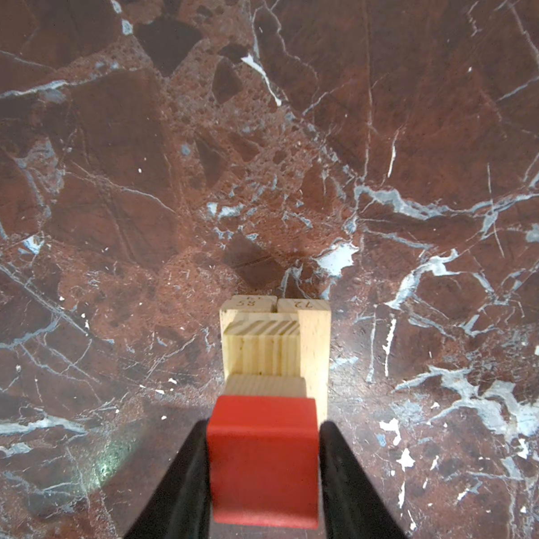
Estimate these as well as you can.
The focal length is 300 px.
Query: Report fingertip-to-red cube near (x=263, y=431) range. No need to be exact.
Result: Distance from the fingertips to the red cube: 16 mm.
